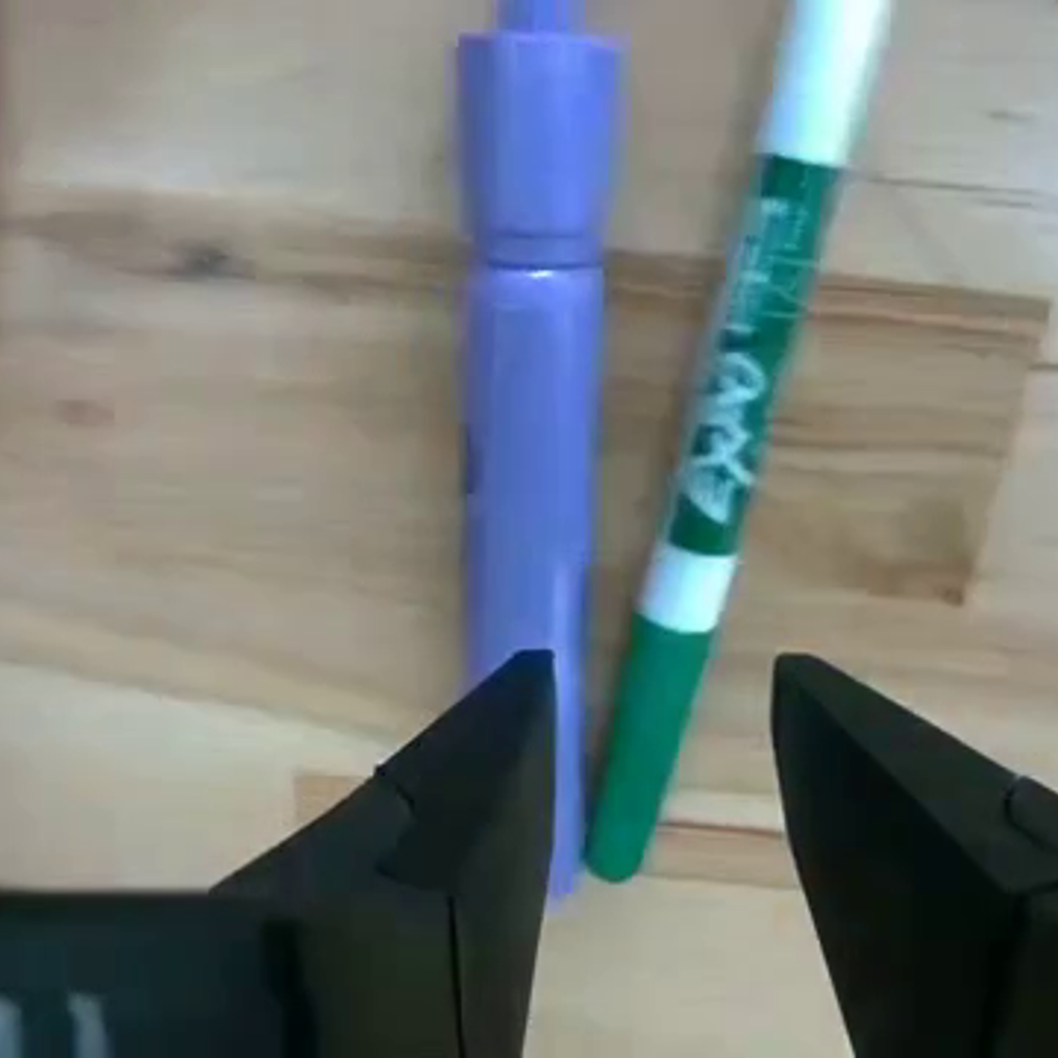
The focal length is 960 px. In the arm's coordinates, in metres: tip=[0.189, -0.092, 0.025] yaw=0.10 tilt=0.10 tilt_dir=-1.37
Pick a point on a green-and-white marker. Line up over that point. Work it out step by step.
Green-and-white marker: pixel (724, 459)
Spot straight below the gripper: (666, 618)
Offset right in the image ≈ 0.006 m
Offset up in the image ≈ 0.022 m
Image right, in the arm's axes = (cos(yaw), sin(yaw)) = (cos(0.10), sin(0.10)) = (0.995, 0.100)
Image up, in the arm's axes = (-sin(yaw), cos(yaw)) = (-0.100, 0.995)
Move = offset right * image right + offset up * image up = 0.006 * (0.995, 0.100) + 0.022 * (-0.100, 0.995) = (0.004, 0.022) m
New position = tip + move = (0.189, -0.092) + (0.004, 0.022) = (0.193, -0.070) m
Length of the move = sqrt(0.004^2 + 0.022^2) = 0.022 m
Already lined up (within 0.02 m)? 0.022 >= 0.02, so no
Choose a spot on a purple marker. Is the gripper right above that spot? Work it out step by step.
Purple marker: pixel (536, 69)
Spot straight below the gripper: (666, 618)
Offset right in the image ≈ -0.016 m
Offset up in the image ≈ 0.066 m
Image right, in the arm's axes = (cos(yaw), sin(yaw)) = (cos(0.10), sin(0.10)) = (0.995, 0.100)
Image up, in the arm's axes = (-sin(yaw), cos(yaw)) = (-0.100, 0.995)
Move = offset right * image right + offset up * image up = -0.016 * (0.995, 0.100) + 0.066 * (-0.100, 0.995) = (-0.023, 0.064) m
New position = tip + move = (0.189, -0.092) + (-0.023, 0.064) = (0.166, -0.028) m
Length of the move = sqrt((-0.023)^2 + 0.064^2) = 0.068 m
Lined up (within 0.02 m)? 0.068 >= 0.02, so no
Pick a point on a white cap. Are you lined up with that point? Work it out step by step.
White cap: pixel (830, 86)
Spot straight below the gripper: (666, 618)
Offset right in the image ≈ 0.016 m
Offset up in the image ≈ 0.065 m
Image right, in the arm's axes = (cos(yaw), sin(yaw)) = (cos(0.10), sin(0.10)) = (0.995, 0.100)
Image up, in the arm's axes = (-sin(yaw), cos(yaw)) = (-0.100, 0.995)
Move = offset right * image right + offset up * image up = 0.016 * (0.995, 0.100) + 0.065 * (-0.100, 0.995) = (0.009, 0.066) m
New position = tip + move = (0.189, -0.092) + (0.009, 0.066) = (0.198, -0.026) m
Length of the move = sqrt(0.009^2 + 0.066^2) = 0.067 m
Lined up (within 0.02 m)? 0.067 >= 0.02, so no
